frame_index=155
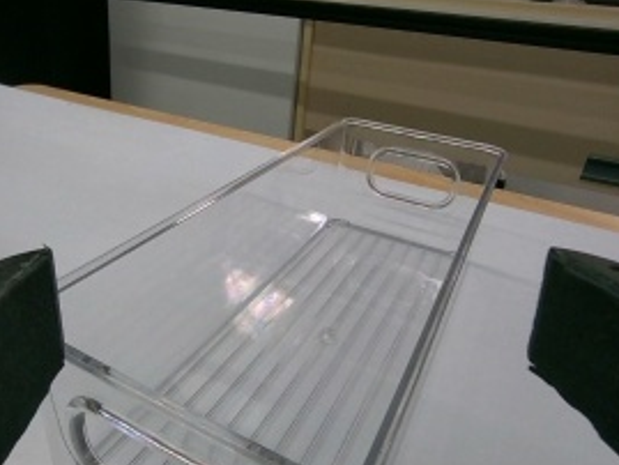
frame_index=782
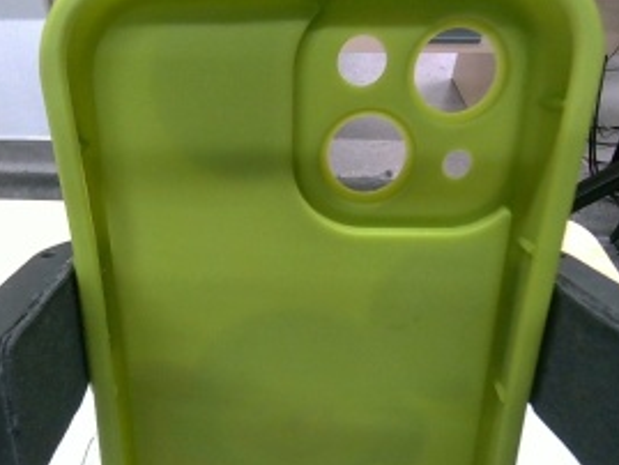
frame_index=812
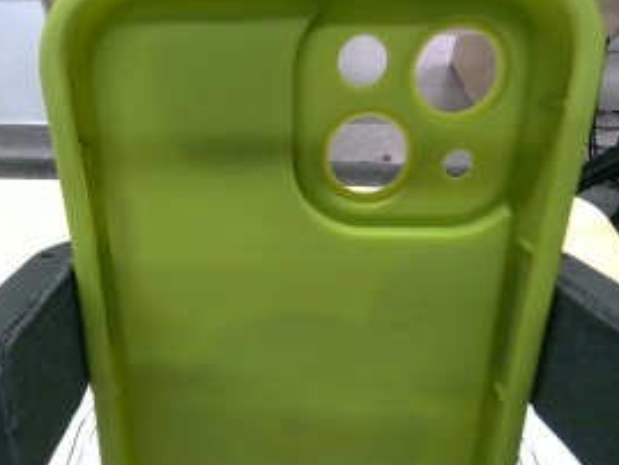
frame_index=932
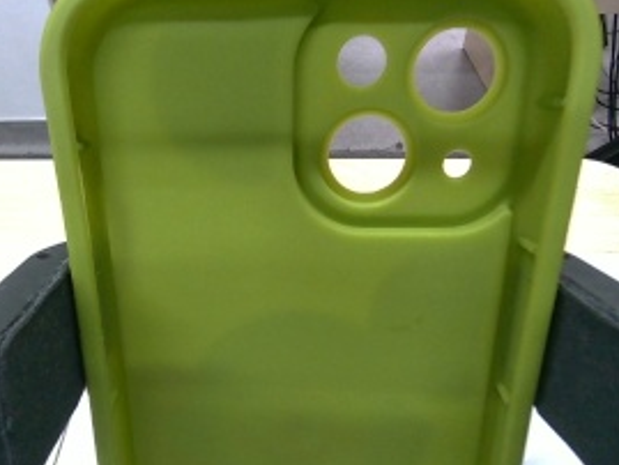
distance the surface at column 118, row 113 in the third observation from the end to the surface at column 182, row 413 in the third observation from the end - 2 inches.
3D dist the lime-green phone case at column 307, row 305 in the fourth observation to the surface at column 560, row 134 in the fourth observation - 2 inches.
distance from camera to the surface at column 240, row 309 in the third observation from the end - 3 inches.
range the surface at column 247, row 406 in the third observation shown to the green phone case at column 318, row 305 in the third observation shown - 1 inch.
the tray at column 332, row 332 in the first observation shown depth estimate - 10 inches.
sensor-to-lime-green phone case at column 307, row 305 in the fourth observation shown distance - 3 inches.
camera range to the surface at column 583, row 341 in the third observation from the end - 3 inches.
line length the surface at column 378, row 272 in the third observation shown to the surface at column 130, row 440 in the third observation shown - 2 inches.
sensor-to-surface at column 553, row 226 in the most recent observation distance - 3 inches.
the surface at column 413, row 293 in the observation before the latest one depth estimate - 3 inches.
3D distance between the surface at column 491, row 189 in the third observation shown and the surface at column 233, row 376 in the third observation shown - 2 inches.
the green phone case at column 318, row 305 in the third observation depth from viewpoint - 3 inches.
